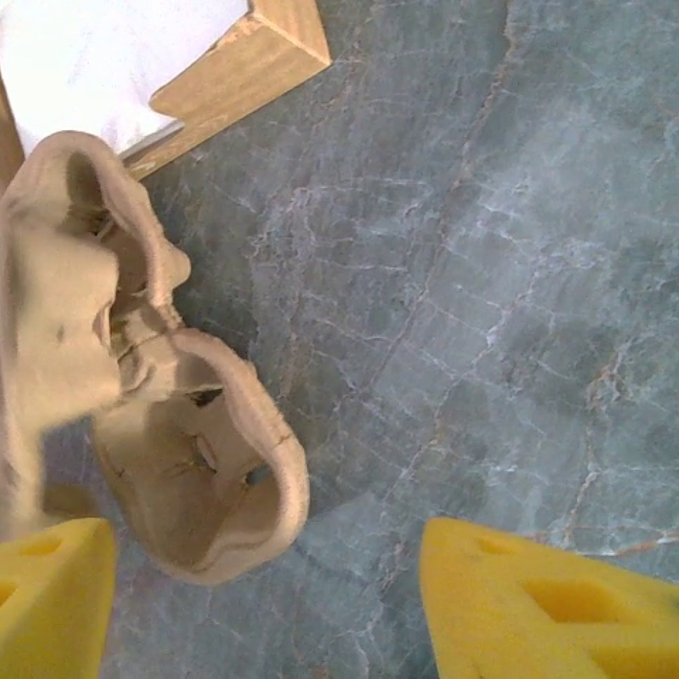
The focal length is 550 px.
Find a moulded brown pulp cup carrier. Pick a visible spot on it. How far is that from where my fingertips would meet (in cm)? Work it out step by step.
Where the fingertips would meet: at (266, 543), depth ~ 9.3 cm
Moulded brown pulp cup carrier: at (84, 333), depth ~ 20.4 cm
Forward = object depth - fingertip depth = 20.4 - 9.3 = 11.1 cm
Right of the fingertips ~ -6.7 cm
Down from the fingertips ~ -3.6 cm
Distance = sqrt(forward**2 + right**2 + down**2) = sqrt(11.1**2 + (-6.7)**2 + (-3.6)**2) = 13.5 cm
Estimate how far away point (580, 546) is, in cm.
19.9
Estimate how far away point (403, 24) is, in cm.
21.9
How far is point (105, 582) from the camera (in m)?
0.089
